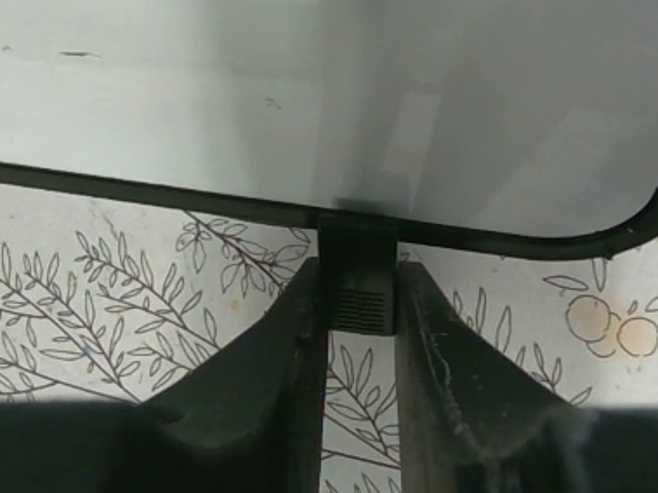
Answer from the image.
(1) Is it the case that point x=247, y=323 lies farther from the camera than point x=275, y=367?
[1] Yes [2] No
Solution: [1] Yes
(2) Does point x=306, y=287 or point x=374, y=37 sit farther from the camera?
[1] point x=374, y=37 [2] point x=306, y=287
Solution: [2] point x=306, y=287
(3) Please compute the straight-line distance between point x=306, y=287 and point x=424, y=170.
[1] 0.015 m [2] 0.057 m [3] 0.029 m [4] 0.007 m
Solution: [3] 0.029 m
